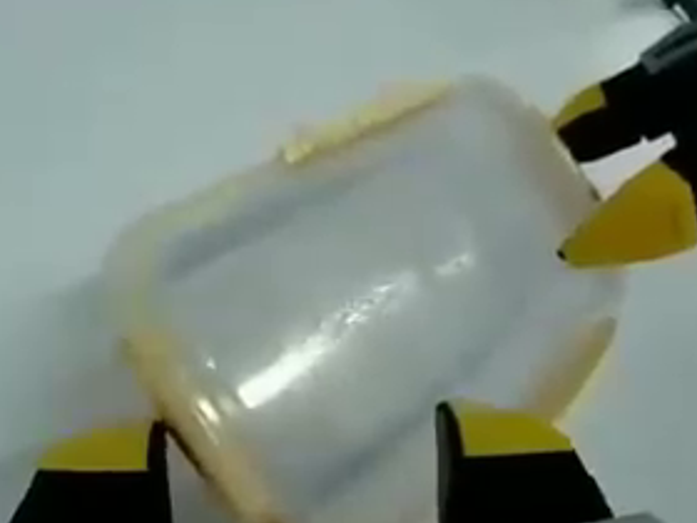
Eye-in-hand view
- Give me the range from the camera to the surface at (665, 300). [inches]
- approximately 13.1 inches
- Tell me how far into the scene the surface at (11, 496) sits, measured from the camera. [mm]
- approximately 138 millimetres
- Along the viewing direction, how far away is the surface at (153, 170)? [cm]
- approximately 20.1 centimetres
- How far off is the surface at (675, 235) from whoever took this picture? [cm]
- approximately 15.0 centimetres
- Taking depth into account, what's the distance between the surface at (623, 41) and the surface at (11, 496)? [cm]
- approximately 60.5 centimetres
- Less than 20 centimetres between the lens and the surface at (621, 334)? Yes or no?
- no
